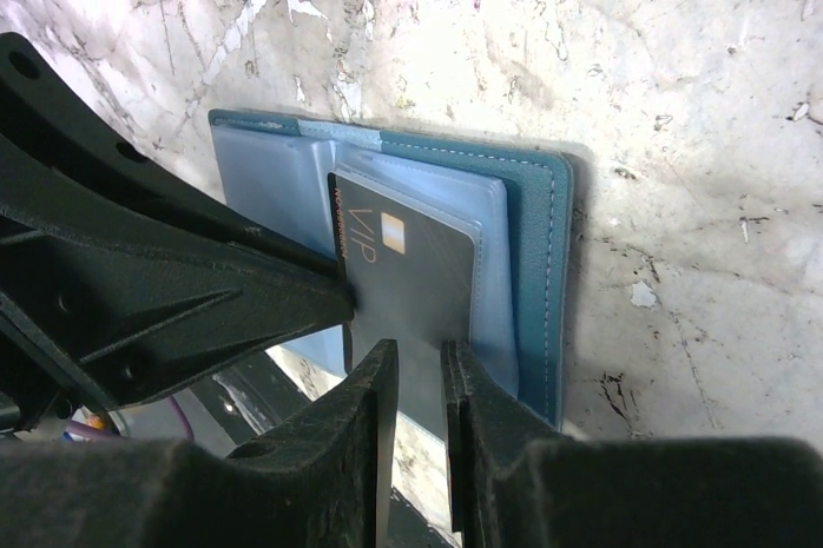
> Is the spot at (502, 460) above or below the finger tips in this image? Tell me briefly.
In the image, the spot at (502, 460) is below the finger tips.
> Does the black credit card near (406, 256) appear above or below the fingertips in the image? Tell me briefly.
In the image, the black credit card near (406, 256) is above the fingertips.
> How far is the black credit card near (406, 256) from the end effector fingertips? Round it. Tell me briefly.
The distance from the fingertips to the black credit card near (406, 256) is 3cm.
